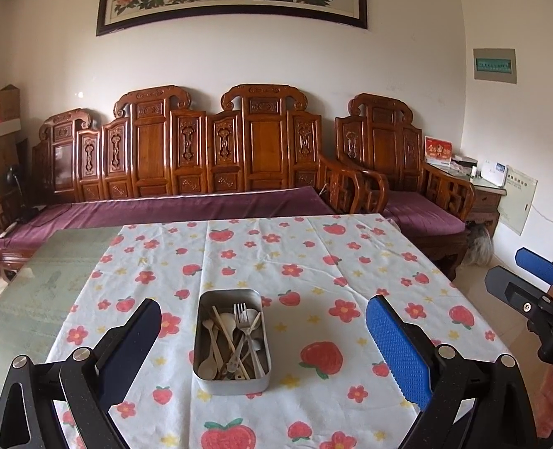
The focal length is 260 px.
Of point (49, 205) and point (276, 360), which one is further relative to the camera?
point (49, 205)

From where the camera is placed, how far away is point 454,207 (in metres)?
1.334

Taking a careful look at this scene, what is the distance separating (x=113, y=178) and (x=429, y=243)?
74.03 inches

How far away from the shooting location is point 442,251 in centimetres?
120.1

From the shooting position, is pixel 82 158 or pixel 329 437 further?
pixel 82 158

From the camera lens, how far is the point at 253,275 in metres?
0.633

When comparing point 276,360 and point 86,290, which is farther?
point 86,290

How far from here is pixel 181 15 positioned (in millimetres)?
1112

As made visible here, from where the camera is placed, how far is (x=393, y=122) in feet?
5.071

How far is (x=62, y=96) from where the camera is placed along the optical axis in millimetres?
1147

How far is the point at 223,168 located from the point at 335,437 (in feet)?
4.652

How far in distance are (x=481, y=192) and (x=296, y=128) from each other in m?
1.311

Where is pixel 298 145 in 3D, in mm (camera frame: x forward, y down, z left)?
(1505, -483, -134)

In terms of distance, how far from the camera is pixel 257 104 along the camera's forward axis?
1410 mm

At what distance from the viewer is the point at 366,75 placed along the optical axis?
4.734 feet

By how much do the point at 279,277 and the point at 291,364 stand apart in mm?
254

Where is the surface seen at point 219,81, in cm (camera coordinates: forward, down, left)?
(135.6, -88.0, 34.0)

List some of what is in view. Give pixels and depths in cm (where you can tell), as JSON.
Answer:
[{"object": "armchair", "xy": [410, 178], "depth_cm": 164.5}, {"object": "flowered tablecloth", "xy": [306, 273], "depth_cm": 64.5}, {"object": "rectangular metal tin", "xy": [203, 379], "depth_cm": 31.2}, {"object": "glass-topped table", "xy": [37, 290]}, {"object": "metal fork", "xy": [242, 319], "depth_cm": 46.9}, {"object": "carved wooden bench", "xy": [198, 178], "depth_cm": 146.1}]
